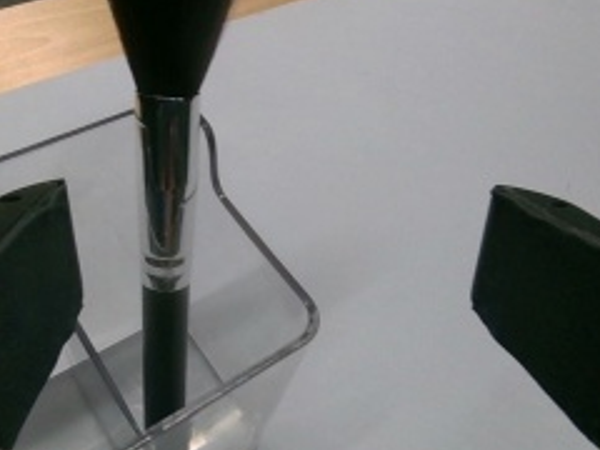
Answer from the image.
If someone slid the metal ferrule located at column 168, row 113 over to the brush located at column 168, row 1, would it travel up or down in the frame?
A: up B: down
A
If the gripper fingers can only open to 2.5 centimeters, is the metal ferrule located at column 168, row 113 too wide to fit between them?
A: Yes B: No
B
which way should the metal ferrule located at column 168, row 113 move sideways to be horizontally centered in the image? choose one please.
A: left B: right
B
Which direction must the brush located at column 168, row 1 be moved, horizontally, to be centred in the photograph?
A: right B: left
A
